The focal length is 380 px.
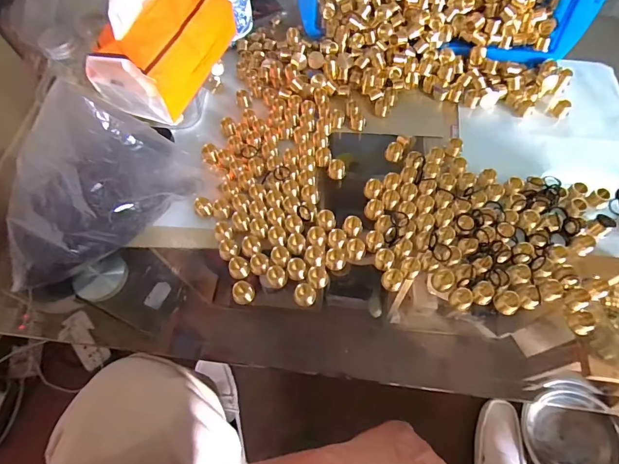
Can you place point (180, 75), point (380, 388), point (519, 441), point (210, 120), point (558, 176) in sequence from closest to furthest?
point (180, 75), point (558, 176), point (210, 120), point (519, 441), point (380, 388)

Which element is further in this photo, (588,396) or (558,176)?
(588,396)

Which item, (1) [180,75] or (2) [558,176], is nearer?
(1) [180,75]

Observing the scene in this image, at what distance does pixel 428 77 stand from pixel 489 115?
0.09m

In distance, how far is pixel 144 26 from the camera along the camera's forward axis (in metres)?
0.35

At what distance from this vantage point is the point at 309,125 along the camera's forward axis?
0.46 m

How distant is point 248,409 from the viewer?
2.631 feet

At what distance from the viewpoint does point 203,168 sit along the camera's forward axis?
422mm

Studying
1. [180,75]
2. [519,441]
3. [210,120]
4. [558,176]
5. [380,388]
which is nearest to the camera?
[180,75]

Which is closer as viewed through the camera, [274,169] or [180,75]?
[180,75]

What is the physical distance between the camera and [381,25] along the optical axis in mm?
485

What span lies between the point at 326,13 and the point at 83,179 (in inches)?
14.70

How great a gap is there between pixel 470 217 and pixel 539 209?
0.253 ft

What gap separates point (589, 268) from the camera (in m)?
0.52

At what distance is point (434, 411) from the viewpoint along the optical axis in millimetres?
797

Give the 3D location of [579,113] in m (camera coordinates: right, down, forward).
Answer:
(0.345, -0.151, 0.469)

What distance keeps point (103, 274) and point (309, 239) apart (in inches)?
8.76

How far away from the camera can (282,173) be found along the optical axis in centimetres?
43.5

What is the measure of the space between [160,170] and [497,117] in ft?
1.34

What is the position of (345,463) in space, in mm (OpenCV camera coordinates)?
(26, 160, 273)

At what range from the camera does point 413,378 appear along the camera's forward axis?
2.657ft

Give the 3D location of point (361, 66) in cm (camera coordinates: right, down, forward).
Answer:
(6.8, -21.6, 47.9)

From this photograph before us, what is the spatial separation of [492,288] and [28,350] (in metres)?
0.90
